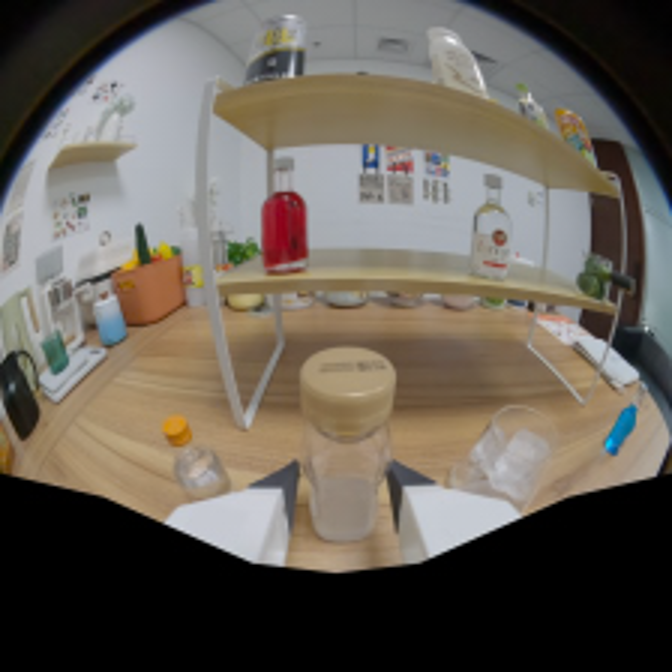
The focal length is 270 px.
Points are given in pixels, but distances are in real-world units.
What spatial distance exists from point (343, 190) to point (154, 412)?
1.891 metres

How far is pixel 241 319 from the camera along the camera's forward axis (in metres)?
0.554

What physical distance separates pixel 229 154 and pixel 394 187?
49.24 inches

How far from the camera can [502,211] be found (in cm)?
17.3

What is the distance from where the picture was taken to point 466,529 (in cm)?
5.4

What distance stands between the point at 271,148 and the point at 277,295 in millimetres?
228

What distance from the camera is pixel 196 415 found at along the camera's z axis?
274 millimetres

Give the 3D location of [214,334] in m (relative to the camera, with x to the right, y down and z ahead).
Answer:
(-0.103, -0.003, 0.206)

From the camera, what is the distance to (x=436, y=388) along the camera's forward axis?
0.323 metres

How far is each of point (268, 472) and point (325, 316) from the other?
390 mm

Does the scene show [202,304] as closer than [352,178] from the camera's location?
Yes

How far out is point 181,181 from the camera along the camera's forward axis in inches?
39.43

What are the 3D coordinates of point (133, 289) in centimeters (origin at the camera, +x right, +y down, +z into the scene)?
(-49.4, -11.8, 48.8)

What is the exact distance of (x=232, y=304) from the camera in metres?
0.608

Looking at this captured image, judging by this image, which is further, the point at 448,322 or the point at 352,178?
the point at 352,178

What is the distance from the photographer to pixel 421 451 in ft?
0.757

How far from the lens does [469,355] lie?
0.398 metres

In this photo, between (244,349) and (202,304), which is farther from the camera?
(202,304)

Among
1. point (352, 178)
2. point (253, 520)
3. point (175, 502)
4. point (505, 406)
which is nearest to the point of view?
point (253, 520)

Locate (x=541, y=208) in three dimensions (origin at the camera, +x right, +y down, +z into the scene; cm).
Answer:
(187.8, -118.6, 157.9)

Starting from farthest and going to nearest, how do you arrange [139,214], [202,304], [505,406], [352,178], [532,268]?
[352,178]
[139,214]
[202,304]
[532,268]
[505,406]

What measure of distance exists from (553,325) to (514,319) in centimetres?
14.0

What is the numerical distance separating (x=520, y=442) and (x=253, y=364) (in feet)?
1.169
